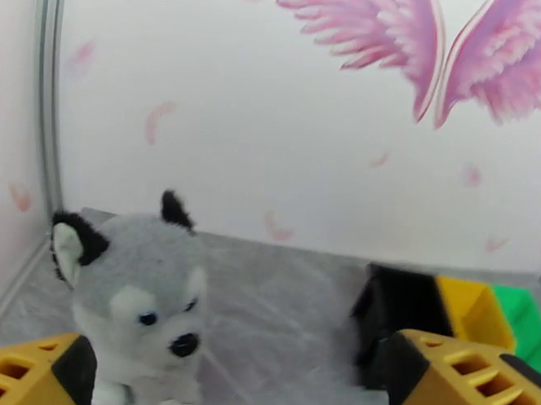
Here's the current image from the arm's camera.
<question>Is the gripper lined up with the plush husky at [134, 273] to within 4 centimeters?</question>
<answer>No</answer>
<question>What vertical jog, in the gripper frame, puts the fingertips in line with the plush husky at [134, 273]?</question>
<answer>Down 5.4 centimeters</answer>
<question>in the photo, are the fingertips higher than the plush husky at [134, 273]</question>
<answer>No</answer>
